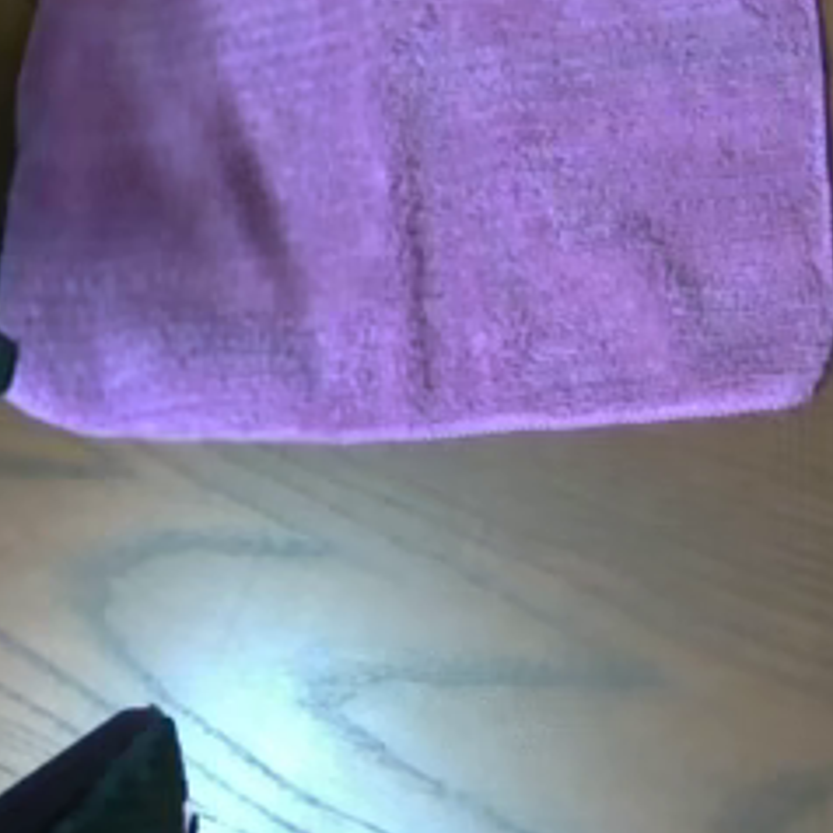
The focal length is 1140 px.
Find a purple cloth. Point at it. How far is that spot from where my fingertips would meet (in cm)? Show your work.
Where the fingertips would meet: at (540, 794), depth ≈ 9.5 cm
Purple cloth: at (425, 201), depth ≈ 38.2 cm
Forward = object depth − fingertip depth = 38.2 − 9.5 = 28.7 cm
Right of the fingertips ≈ -3.9 cm
Down from the fingertips ≈ -9.4 cm
Total distance = √(forward² + right² + down²) = √(28.7² + (-3.9)² + (-9.4)²) = 30.5 cm
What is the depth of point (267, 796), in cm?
37.7
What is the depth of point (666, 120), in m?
0.370
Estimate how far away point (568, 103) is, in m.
0.377
